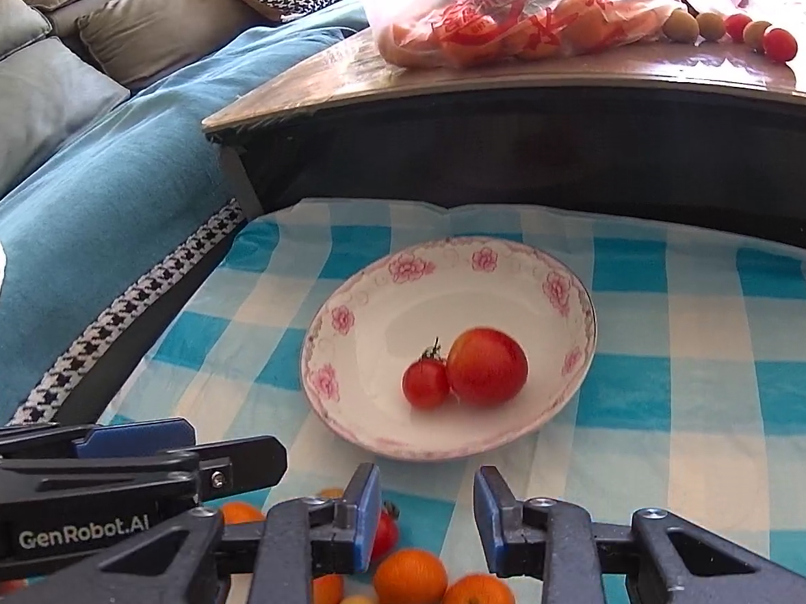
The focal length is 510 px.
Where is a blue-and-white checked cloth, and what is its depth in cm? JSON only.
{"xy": [748, 397], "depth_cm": 25.8}
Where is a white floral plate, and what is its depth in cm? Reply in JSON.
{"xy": [425, 293], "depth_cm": 37.2}
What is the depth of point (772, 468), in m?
0.224
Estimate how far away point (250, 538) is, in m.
0.090
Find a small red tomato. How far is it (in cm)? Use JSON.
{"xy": [425, 385], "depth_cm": 29.6}
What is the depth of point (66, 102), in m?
0.739
